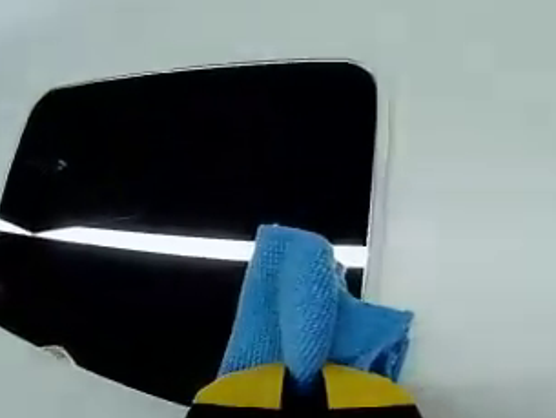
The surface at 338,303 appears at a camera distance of 4.3 in.
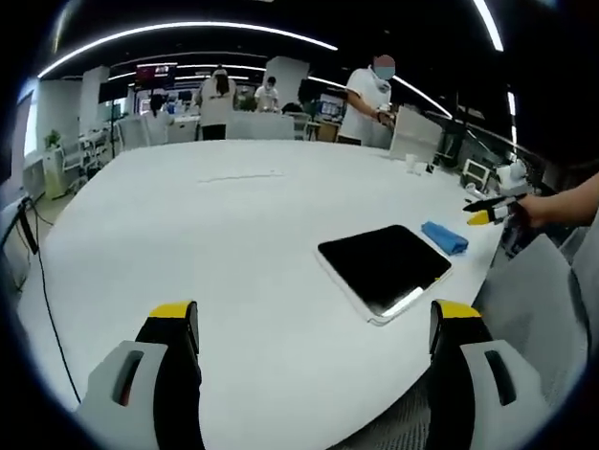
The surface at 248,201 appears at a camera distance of 17.9 in.
